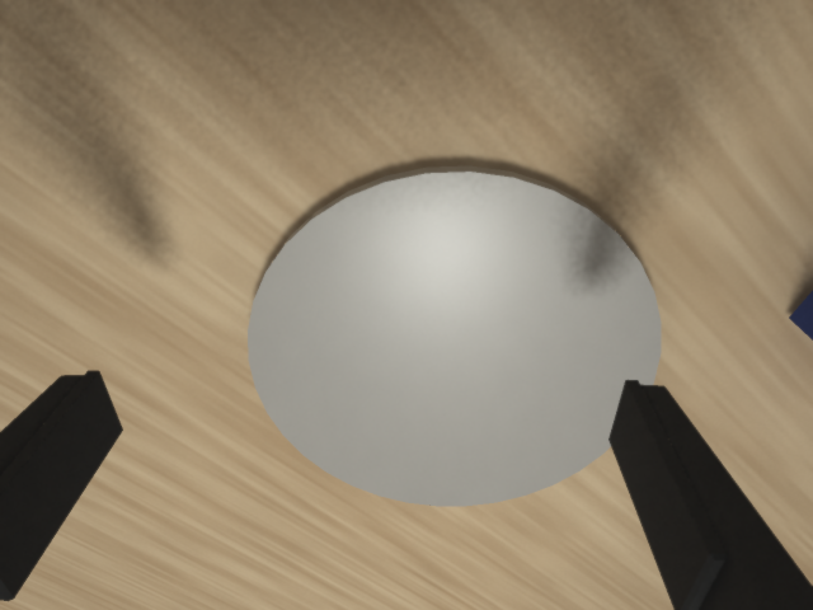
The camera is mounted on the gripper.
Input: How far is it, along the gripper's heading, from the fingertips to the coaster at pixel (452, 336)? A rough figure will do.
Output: 0.03 metres.
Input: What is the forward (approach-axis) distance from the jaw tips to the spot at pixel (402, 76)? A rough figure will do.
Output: 0.04 metres.
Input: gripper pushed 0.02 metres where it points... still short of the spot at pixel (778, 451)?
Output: Yes.
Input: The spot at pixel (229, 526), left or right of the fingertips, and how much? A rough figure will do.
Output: 0.05 metres left.
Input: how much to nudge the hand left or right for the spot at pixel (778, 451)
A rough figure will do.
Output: 0.11 metres right.
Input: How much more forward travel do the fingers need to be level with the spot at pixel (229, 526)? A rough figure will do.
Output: 0.03 metres.
